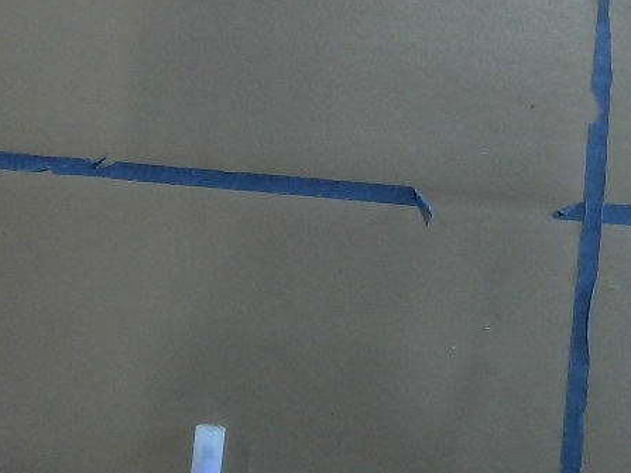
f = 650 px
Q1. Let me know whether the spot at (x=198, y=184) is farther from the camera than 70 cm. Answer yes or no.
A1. No

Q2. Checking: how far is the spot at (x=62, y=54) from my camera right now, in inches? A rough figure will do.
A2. About 15 in

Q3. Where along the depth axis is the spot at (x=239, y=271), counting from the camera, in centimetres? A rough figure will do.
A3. About 36 cm

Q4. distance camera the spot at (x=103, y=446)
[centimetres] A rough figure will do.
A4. About 36 cm

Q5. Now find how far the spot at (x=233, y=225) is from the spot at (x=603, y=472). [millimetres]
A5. About 227 mm

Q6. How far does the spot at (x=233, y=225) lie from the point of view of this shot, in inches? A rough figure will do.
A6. About 14 in

